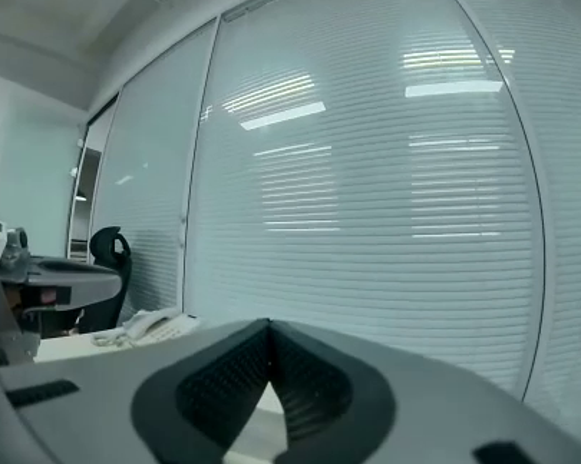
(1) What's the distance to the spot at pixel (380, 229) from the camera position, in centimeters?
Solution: Approximately 52.0 cm.
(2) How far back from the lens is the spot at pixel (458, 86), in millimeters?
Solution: Around 444 mm.
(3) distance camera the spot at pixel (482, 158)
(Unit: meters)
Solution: 0.422 m.
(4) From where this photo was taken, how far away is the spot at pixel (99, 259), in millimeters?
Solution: Around 838 mm.
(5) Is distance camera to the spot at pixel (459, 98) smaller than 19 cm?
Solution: No.
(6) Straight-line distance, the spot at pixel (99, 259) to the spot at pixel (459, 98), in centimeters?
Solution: The distance is about 152.6 cm.
